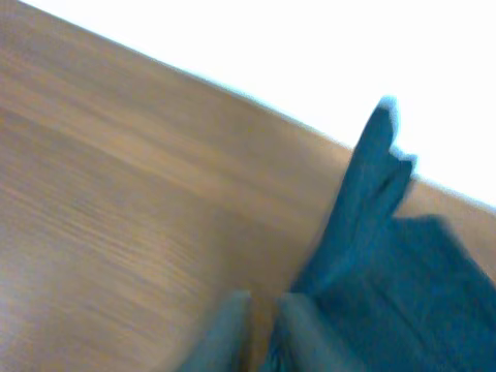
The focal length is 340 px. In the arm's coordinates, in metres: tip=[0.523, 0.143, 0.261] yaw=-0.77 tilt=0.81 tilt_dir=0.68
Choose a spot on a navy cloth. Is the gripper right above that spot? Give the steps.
Navy cloth: at (416, 315)
Where the gripper would land: (227, 314)
Gap right in the picture: about 0.211 m
Gap up in the picture: about 0.000 m
Picture right, in the arm's axes = (cos(yaw), sin(yaw)) = (cos(-0.77), sin(-0.77)) = (0.718, -0.696)
Picture up, in the arm's axes = (-sin(yaw), cos(yaw)) = (0.696, 0.718)
Move = gap right * picture right + gap up * picture up = 0.211 * (0.718, -0.696) + 0.000 * (0.696, 0.718) = (0.151, -0.147) m
Goal = tip + move = (0.523, 0.143) + (0.151, -0.147) = (0.674, -0.004) m
Distance to move = sqrt(0.151^2 + (-0.147)^2) = 0.211 m
Lined up (within 0.02 m)? 0.211 >= 0.02, so no
